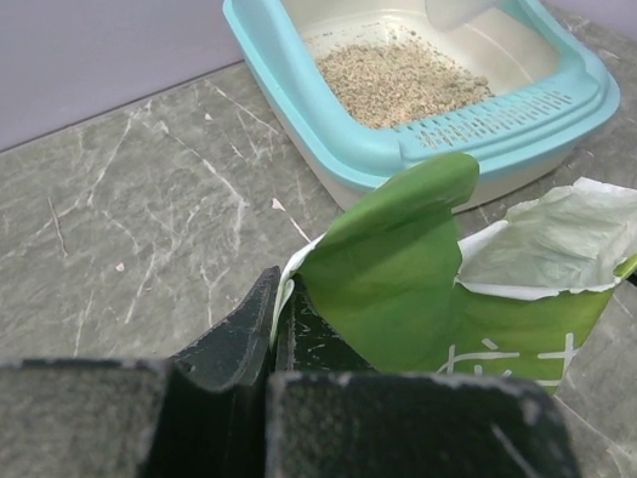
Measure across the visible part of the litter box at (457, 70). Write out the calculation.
Physical span ≈ 36.3 cm
Opposite edges: (251, 70), (606, 70)
Span in the image = 606 - 251 = 355 px
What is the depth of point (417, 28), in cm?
73.9
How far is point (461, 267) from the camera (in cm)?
18.8
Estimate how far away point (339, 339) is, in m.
0.092
